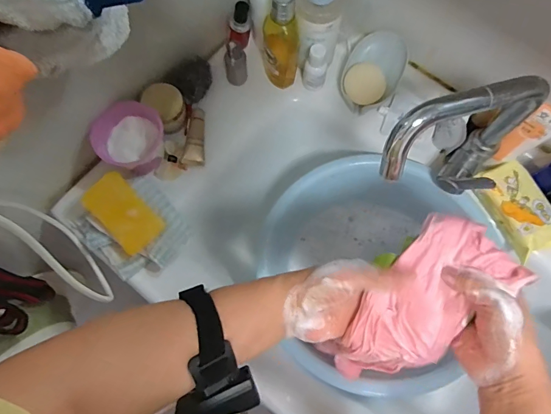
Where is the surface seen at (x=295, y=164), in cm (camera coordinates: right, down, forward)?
(3.6, -7.5, 67.8)

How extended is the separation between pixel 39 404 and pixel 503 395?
13.32 inches

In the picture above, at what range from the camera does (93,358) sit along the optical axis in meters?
0.28

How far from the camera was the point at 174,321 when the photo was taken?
311mm

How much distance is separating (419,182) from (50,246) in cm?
57.8

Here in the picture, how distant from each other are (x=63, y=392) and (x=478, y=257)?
0.35m

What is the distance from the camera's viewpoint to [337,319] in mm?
381

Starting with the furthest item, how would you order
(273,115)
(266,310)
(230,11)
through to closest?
(273,115) > (230,11) > (266,310)

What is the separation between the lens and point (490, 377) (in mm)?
324

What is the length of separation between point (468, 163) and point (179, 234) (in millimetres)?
391

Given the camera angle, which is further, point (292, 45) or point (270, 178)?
point (270, 178)

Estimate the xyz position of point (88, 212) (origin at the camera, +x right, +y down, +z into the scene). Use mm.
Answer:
(-239, 6, 508)

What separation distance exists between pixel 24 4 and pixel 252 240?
1.505 feet

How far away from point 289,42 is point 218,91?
129mm

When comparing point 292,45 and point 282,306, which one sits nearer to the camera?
point 282,306

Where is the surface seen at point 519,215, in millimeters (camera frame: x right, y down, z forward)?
(315, 10, 503)

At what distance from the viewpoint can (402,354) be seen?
0.37 meters

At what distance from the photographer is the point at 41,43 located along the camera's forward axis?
29.8 centimetres

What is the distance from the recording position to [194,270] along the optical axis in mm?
576

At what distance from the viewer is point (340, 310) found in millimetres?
377

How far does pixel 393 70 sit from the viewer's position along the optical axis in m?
0.56

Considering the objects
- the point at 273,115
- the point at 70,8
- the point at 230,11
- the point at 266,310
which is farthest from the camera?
the point at 273,115

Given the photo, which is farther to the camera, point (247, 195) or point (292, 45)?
point (247, 195)
